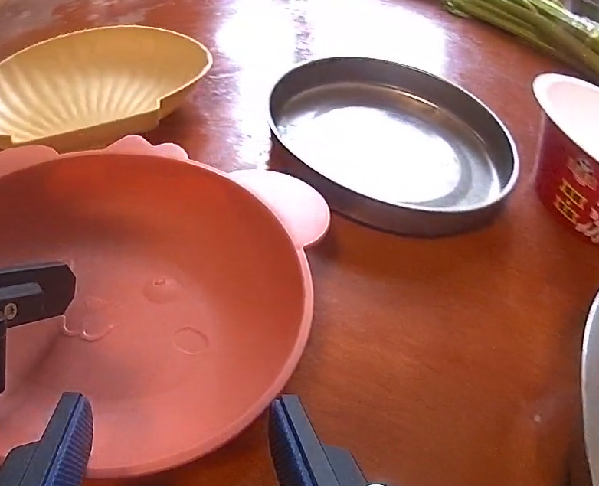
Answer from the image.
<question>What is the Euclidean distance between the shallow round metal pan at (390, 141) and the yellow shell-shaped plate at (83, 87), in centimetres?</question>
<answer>about 19.1 cm</answer>
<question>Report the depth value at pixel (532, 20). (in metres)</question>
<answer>about 0.412 m</answer>
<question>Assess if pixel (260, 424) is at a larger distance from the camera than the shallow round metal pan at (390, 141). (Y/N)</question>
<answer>N</answer>
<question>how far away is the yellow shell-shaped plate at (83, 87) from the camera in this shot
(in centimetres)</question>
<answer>about 26.9 cm</answer>
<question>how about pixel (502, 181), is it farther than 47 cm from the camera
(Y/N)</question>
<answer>N</answer>
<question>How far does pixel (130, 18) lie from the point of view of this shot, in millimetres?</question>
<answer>about 376 mm</answer>
